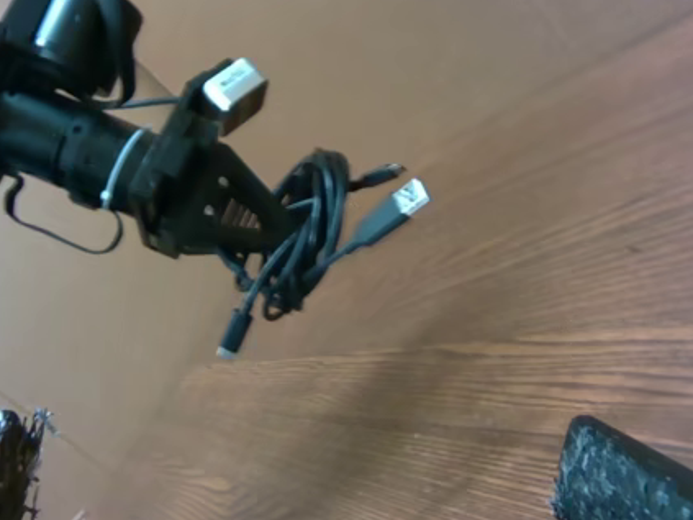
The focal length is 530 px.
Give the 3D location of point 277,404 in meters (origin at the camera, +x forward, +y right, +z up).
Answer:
(0.615, -0.081, -0.166)

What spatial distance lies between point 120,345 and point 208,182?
0.73 metres

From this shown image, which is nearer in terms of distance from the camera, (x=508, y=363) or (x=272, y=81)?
(x=508, y=363)

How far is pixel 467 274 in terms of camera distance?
0.50m

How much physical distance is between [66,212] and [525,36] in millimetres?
778

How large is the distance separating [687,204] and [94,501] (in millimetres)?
932

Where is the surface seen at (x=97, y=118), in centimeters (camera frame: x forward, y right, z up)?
(30.7, -15.0, 8.5)

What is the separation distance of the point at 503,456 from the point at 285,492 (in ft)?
0.75

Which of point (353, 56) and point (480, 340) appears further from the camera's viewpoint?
point (353, 56)

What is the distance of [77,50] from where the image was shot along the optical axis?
29.8 cm

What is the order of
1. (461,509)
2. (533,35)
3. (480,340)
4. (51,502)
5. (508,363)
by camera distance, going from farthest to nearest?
(51,502), (533,35), (480,340), (508,363), (461,509)

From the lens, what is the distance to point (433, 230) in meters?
0.62

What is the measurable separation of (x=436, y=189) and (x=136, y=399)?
0.65 meters

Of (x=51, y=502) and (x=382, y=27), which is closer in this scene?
(x=382, y=27)

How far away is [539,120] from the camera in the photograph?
613 mm

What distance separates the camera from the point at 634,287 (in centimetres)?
34.9

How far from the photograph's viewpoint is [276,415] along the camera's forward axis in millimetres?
599

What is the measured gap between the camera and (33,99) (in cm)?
29.9

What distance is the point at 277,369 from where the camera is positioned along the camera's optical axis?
0.68 metres

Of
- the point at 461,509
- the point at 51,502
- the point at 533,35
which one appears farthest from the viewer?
the point at 51,502

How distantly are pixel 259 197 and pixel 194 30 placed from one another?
658mm

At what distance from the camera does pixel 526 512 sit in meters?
0.30

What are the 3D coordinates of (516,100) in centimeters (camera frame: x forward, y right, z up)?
(68.5, 21.4, 20.2)
